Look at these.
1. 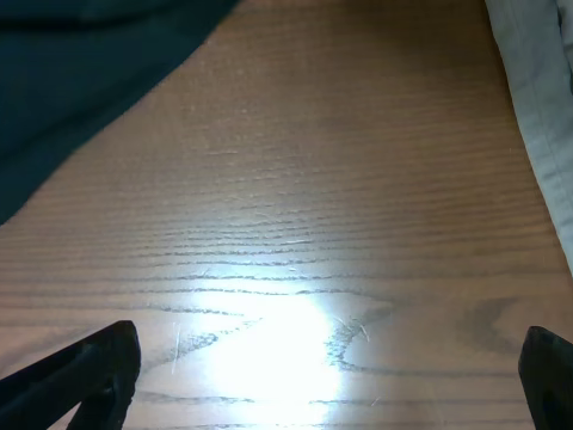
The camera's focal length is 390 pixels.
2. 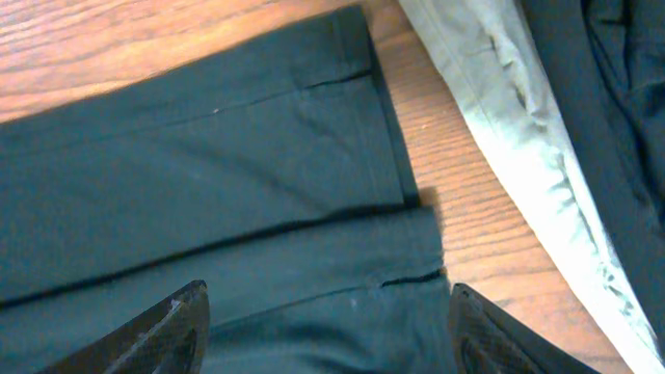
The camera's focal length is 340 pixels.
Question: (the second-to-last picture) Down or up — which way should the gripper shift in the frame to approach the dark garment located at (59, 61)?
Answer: up

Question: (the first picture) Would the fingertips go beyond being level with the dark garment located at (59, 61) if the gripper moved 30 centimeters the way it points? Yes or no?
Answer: yes

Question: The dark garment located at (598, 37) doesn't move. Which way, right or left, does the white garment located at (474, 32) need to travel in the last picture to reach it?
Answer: right

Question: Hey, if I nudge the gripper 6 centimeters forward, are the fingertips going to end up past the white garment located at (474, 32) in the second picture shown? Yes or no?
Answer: no

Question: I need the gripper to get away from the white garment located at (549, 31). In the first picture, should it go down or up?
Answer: down

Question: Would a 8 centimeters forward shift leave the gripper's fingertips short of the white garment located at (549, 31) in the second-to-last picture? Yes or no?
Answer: yes

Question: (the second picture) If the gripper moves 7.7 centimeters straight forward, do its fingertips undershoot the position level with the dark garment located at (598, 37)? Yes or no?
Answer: yes

